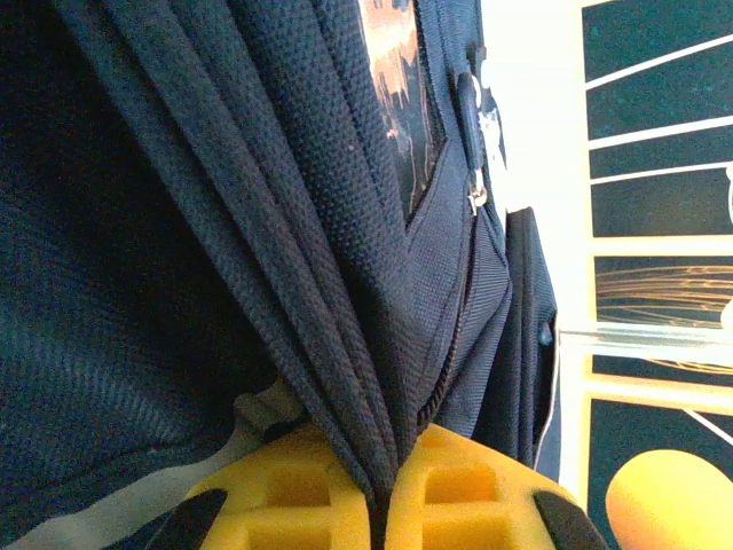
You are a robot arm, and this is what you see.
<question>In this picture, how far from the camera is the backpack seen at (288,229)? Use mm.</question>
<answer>59</answer>
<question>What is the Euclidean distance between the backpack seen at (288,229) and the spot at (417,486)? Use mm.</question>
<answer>42</answer>
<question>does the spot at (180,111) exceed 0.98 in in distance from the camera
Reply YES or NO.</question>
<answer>YES</answer>
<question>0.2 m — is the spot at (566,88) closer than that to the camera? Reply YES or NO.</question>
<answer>NO</answer>
